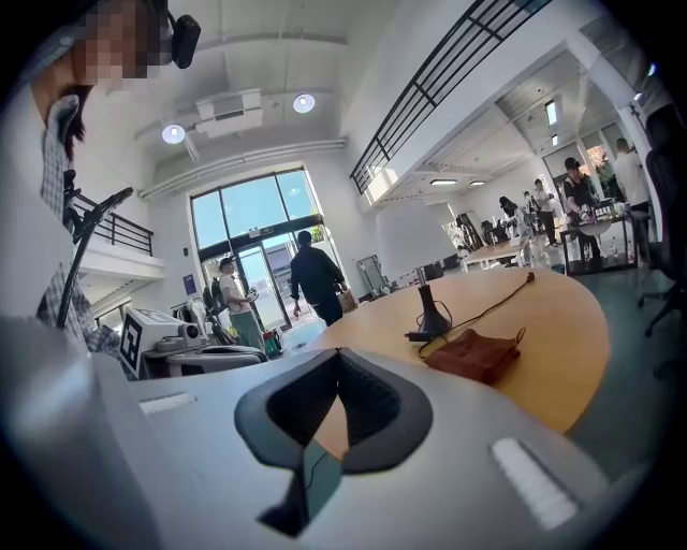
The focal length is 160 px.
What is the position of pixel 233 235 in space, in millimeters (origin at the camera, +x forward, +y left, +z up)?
(3611, 2725, 862)

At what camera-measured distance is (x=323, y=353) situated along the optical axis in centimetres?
9.2

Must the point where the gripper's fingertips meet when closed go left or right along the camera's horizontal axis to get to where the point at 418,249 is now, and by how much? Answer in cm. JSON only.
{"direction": "right", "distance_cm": 17.8}

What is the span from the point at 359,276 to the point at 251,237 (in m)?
2.912

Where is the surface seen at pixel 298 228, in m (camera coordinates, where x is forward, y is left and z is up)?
(4.081, 1.102, 1.087)

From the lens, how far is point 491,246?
89.81 inches

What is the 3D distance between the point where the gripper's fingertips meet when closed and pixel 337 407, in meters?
0.273

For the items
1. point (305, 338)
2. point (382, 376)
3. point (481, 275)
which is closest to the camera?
point (382, 376)

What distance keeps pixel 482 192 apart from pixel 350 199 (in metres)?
4.177

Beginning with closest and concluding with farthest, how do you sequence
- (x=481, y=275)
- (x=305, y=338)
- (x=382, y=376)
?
(x=382, y=376), (x=481, y=275), (x=305, y=338)

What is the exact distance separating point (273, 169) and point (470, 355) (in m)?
5.030

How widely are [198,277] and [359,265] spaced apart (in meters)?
3.962

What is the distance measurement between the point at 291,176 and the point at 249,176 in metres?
1.158

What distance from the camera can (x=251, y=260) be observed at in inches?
147.55

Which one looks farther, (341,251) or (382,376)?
(341,251)

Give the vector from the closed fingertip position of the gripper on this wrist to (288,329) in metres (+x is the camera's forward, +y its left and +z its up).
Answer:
(3.736, 1.330, -1.450)

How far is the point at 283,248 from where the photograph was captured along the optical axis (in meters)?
3.982

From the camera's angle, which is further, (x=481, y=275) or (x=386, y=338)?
(x=481, y=275)

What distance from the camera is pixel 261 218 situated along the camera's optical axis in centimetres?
382.8

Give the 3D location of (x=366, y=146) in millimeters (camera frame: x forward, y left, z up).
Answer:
(3390, -627, 3032)

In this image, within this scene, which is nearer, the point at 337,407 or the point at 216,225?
the point at 337,407

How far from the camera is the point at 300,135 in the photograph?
3624 millimetres

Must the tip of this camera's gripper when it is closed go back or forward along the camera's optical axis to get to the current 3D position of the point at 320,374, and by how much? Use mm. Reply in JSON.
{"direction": "back", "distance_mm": 26}

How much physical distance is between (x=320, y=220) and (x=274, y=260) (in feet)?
5.241

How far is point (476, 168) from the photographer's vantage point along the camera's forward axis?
3.190 meters

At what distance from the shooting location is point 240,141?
3.172 m

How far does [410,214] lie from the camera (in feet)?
1.176
